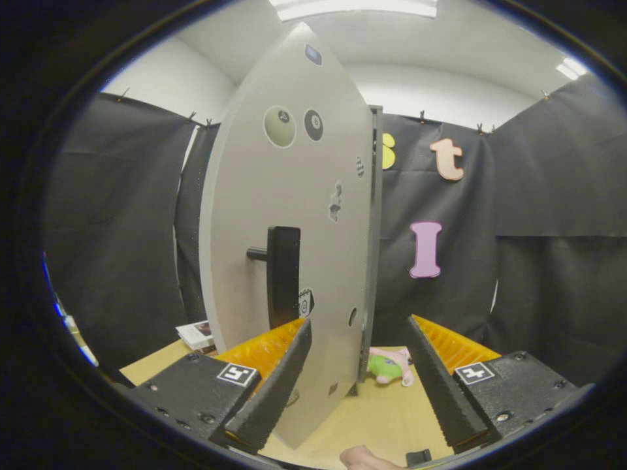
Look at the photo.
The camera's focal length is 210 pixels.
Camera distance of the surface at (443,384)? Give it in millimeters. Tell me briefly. The distance from the camera to the surface at (443,384) is 61 millimeters.
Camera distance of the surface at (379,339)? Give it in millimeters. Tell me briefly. The distance from the camera to the surface at (379,339) is 909 millimeters.
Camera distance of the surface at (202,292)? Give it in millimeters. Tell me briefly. The distance from the camera to the surface at (202,292) is 987 millimeters.
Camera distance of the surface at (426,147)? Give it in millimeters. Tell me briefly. The distance from the camera to the surface at (426,147) is 861 millimeters.
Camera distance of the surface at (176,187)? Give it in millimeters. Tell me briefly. The distance from the camera to the surface at (176,187) is 989 millimeters.
